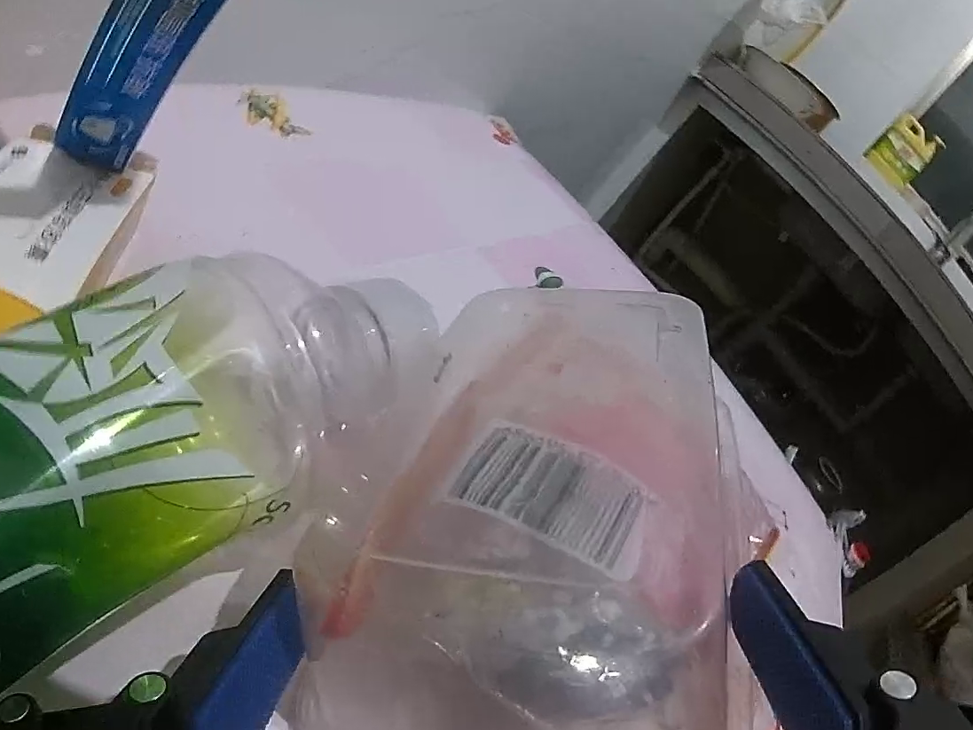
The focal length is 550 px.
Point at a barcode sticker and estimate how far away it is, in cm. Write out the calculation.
Pixel: (566, 495)
Opposite edges: (472, 452), (634, 529)
Size in the image = sqrt((634 - 472)**2 + (529 - 452)**2) = 179 px
True size ~ 4.1 cm
Distance = focal length * true size / size in the image = 550 * 4.1 / 179 = 12.6 cm
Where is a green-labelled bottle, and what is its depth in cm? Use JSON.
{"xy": [68, 462], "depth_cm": 6.8}
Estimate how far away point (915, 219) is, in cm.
113.9
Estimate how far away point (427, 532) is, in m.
0.114
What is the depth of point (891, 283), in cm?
84.3
